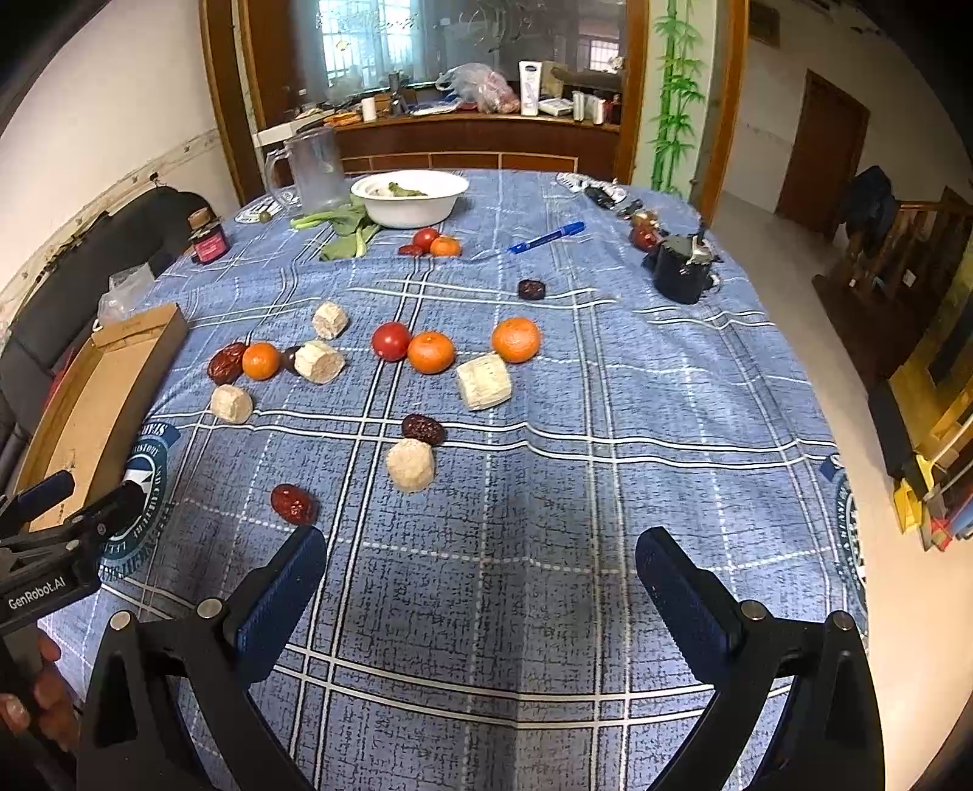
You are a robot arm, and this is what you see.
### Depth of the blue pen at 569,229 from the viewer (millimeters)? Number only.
412

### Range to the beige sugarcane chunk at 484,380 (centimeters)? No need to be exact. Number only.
23

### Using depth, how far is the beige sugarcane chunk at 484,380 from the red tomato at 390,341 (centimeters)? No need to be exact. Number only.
9

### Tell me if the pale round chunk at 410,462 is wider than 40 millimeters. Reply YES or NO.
NO

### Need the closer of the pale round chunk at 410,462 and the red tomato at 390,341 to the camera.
pale round chunk

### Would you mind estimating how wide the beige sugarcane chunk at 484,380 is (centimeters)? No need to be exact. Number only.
3

